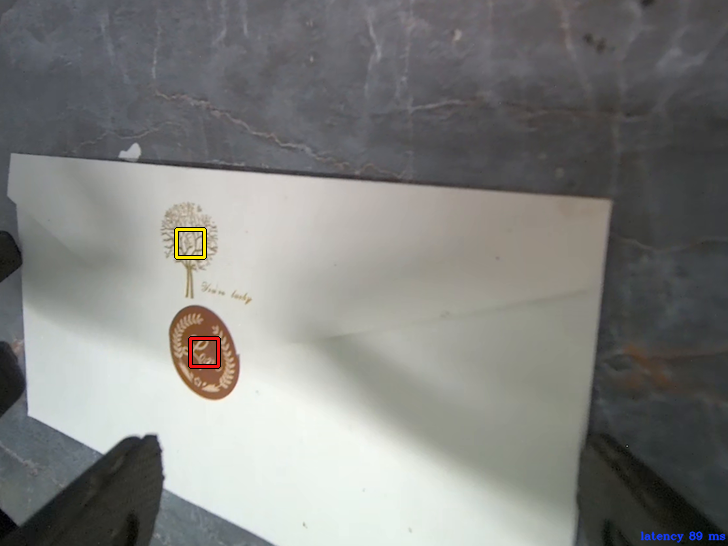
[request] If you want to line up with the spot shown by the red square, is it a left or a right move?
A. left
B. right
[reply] A
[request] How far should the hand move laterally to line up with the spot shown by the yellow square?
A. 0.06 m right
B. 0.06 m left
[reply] B
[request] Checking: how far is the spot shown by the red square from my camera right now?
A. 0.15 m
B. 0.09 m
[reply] A
